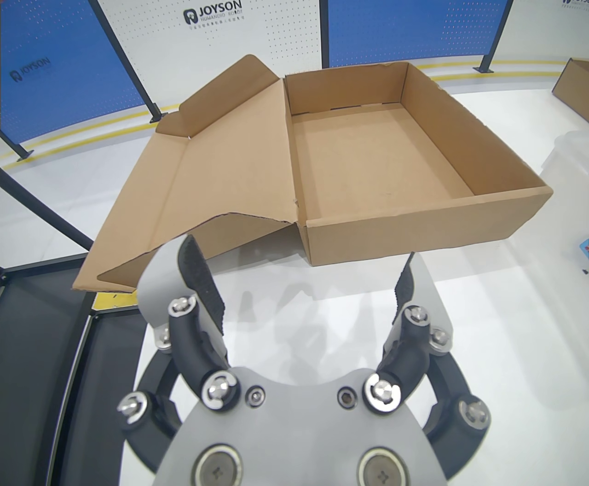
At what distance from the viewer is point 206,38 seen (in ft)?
4.806

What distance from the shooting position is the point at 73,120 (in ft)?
5.648

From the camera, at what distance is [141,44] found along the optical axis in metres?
1.413

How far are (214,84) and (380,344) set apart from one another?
442 mm

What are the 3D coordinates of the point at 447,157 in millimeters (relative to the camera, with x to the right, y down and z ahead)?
(212, -120, 295)

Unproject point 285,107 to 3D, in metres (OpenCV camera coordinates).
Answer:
(-0.011, -0.185, 0.295)

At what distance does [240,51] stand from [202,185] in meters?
1.860

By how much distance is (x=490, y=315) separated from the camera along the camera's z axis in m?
0.184

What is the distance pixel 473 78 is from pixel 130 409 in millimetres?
2631

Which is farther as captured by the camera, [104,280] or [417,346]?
[104,280]

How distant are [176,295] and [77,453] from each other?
0.678 m

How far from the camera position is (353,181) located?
0.296 meters

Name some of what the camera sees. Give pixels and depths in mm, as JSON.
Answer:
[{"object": "white bench", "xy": [484, 322], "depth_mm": 181}]

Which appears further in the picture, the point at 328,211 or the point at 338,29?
the point at 338,29

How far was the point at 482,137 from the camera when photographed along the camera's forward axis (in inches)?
9.09

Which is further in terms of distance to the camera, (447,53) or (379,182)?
(447,53)

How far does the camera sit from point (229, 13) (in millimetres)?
1360

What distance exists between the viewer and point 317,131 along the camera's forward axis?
14.58 inches
